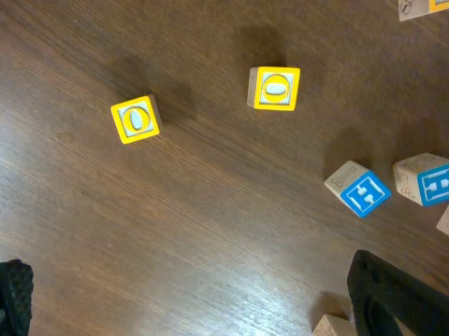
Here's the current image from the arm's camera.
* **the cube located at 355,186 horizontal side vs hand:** right
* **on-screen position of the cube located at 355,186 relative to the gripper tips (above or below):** above
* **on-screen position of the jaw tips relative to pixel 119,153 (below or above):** below
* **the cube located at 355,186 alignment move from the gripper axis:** 13.9 cm right; 4.5 cm down
